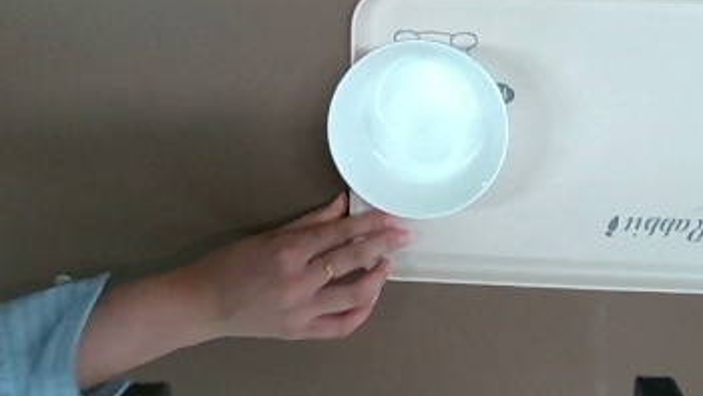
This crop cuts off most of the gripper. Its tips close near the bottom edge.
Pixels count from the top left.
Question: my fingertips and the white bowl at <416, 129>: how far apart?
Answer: Estimated at 376 millimetres.

